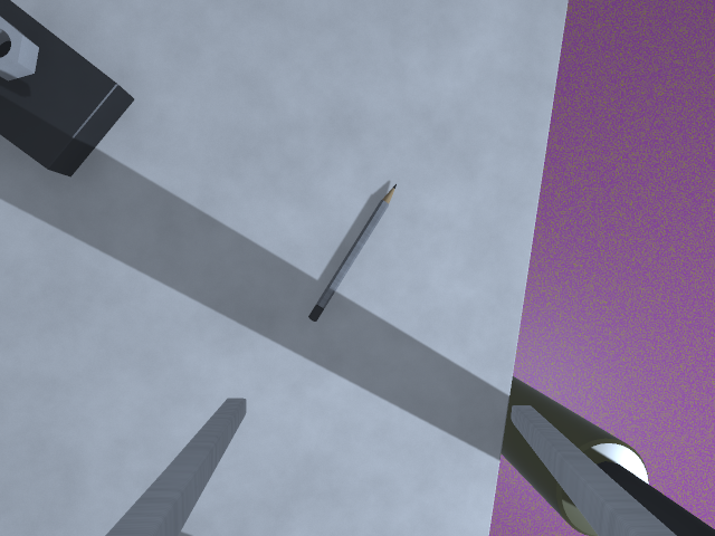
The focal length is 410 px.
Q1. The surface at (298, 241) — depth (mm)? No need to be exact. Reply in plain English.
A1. Its depth is about 344 mm.

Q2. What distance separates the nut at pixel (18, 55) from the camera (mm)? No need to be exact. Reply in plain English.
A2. Depth: 272 mm.

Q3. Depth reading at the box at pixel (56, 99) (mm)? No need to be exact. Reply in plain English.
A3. Approximately 291 mm.

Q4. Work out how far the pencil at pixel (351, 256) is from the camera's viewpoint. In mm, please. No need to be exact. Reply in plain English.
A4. It's about 341 mm away.

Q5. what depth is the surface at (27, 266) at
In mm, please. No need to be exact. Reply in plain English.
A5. Roughly 320 mm from the viewpoint.

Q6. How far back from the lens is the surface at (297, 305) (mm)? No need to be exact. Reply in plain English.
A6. Looks like 345 mm.

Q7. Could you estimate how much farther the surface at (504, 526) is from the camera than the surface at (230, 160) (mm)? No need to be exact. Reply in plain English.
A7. 743 mm, approximately.

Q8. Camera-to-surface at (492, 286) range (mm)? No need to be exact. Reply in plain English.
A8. It's roughly 365 mm from the lens.

